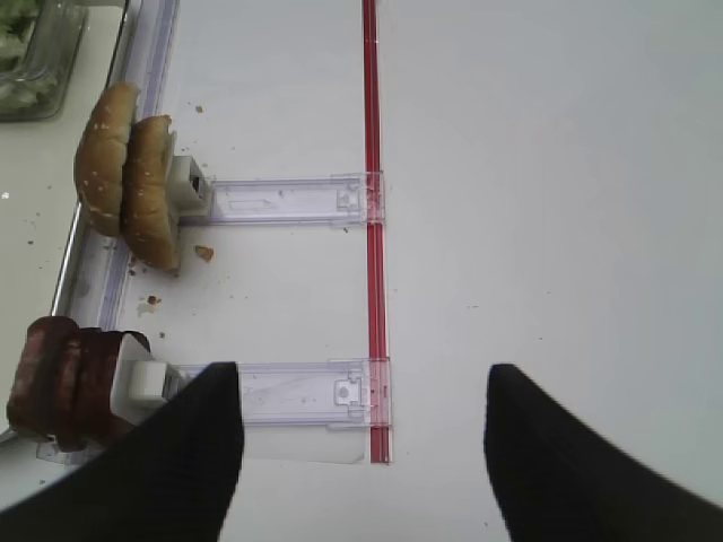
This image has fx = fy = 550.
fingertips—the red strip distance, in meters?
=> 0.248
